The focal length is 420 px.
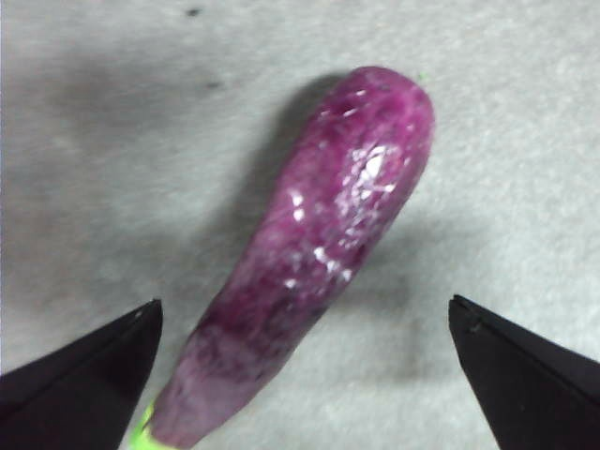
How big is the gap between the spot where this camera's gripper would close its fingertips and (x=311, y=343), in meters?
0.042

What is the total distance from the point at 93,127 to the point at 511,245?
16.2cm

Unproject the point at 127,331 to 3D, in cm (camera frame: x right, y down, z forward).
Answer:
(-4.6, 2.7, 10.8)

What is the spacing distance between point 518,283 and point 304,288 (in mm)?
79

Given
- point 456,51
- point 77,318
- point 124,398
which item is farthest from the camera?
point 77,318

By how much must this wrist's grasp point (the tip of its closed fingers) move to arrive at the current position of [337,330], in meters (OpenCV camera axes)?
(0.012, 0.014, 0.033)

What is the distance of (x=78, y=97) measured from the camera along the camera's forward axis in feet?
0.545

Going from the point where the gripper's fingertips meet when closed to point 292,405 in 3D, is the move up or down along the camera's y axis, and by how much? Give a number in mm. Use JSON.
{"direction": "down", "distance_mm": 47}

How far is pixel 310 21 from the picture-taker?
0.145 m

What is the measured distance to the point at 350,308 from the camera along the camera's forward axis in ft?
0.535

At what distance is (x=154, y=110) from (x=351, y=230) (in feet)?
0.305

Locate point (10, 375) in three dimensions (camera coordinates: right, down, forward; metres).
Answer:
(-0.060, 0.030, 0.086)

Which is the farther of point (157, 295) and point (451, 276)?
point (157, 295)

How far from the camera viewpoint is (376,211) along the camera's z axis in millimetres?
120

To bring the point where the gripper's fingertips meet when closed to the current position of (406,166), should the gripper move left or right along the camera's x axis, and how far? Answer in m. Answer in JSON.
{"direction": "right", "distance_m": 0.028}

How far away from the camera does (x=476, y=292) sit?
153 millimetres

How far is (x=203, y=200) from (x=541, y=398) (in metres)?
0.126

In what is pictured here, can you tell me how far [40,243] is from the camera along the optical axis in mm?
183

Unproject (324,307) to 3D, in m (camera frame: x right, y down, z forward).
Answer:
(0.005, 0.025, 0.132)

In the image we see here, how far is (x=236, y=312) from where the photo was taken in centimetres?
13.2

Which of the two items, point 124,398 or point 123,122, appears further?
point 123,122

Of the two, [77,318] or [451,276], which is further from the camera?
[77,318]

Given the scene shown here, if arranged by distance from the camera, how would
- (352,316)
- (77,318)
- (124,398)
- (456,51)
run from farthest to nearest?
(77,318) → (352,316) → (456,51) → (124,398)

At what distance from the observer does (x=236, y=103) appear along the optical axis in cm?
15.5

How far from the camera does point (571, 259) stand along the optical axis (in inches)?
5.71

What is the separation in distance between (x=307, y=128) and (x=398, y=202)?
3.4 centimetres

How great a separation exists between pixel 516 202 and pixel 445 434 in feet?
0.306
